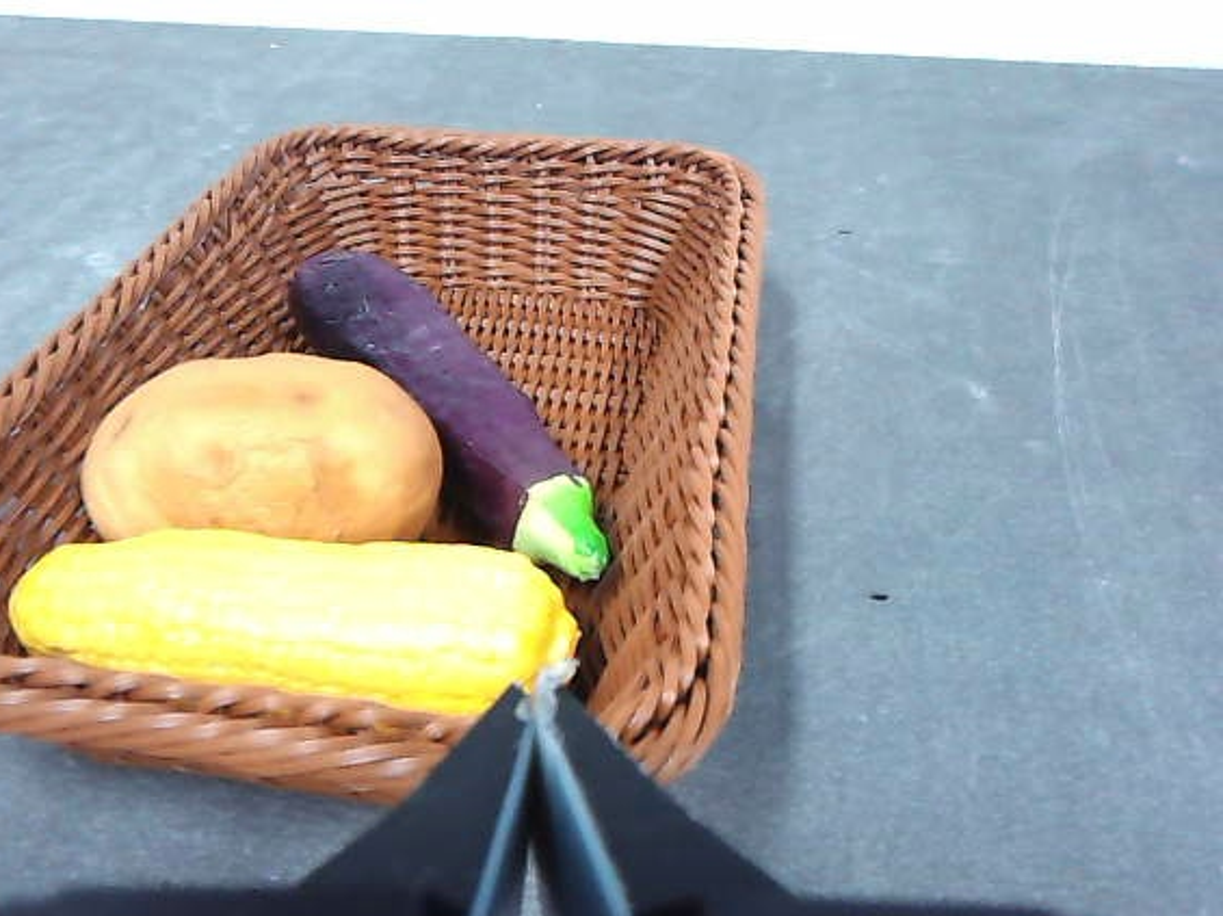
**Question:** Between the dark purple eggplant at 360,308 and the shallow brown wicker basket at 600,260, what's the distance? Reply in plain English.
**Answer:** Straight-line distance, the dark purple eggplant at 360,308 to the shallow brown wicker basket at 600,260: 11.6 centimeters.

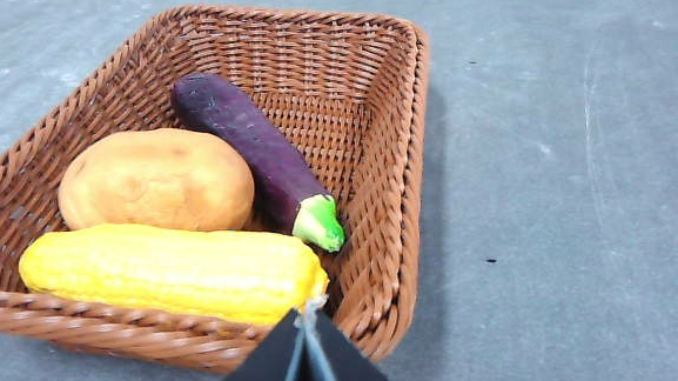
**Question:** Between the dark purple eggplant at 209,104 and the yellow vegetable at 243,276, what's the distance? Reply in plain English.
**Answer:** Straight-line distance, the dark purple eggplant at 209,104 to the yellow vegetable at 243,276: 14.1 centimeters.

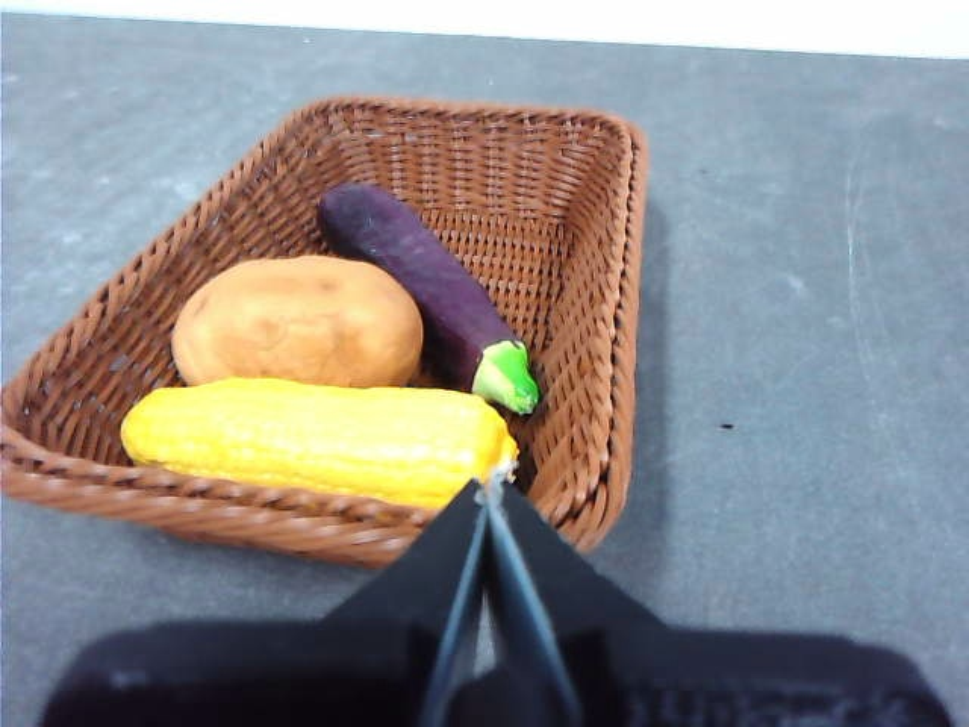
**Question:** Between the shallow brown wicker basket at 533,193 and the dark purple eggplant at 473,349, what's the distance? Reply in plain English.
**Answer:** Straight-line distance, the shallow brown wicker basket at 533,193 to the dark purple eggplant at 473,349: 16.4 centimeters.

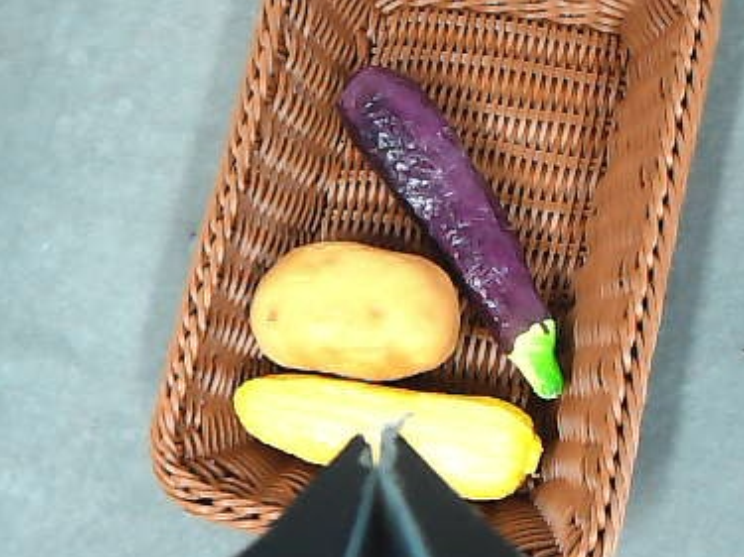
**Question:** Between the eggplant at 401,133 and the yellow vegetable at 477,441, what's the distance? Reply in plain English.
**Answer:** Straight-line distance, the eggplant at 401,133 to the yellow vegetable at 477,441: 13.8 centimeters.

